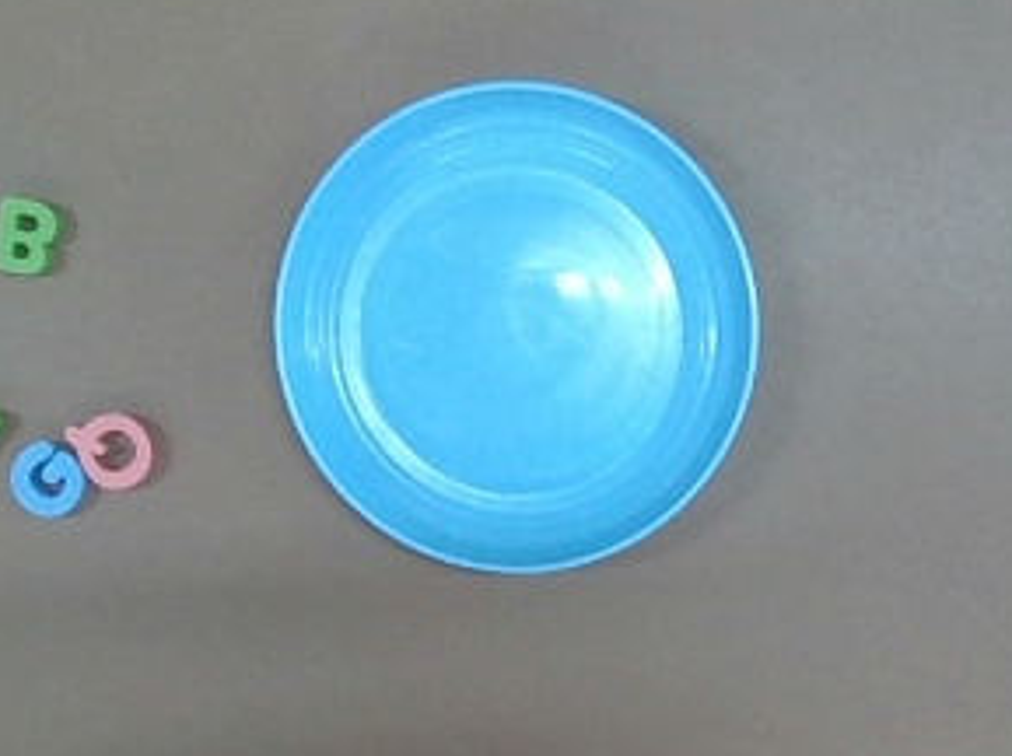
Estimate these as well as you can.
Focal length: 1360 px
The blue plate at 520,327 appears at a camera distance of 57cm.
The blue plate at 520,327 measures 20cm across.
